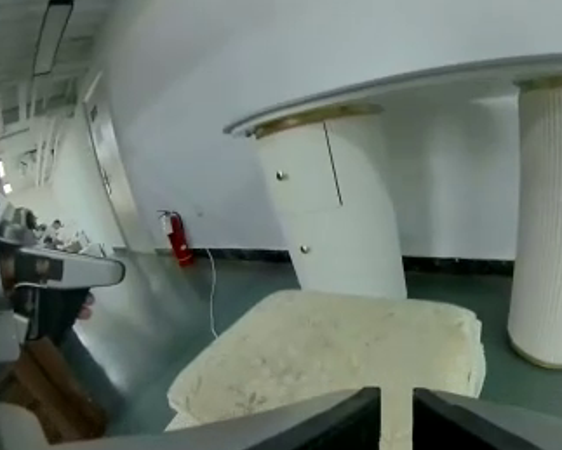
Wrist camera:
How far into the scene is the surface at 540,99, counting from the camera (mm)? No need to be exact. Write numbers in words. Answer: three hundred ten millimetres
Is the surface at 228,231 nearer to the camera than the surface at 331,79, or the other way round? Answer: the surface at 331,79
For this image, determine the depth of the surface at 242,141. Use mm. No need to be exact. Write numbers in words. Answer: one thousand five hundred forty-six millimetres
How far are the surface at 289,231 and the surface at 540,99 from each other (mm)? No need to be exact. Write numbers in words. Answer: seven hundred fifteen millimetres
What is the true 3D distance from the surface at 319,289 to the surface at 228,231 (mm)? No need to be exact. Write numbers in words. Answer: one thousand two hundred thirty-nine millimetres
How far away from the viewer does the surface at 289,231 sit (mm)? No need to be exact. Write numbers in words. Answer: eight hundred thirteen millimetres
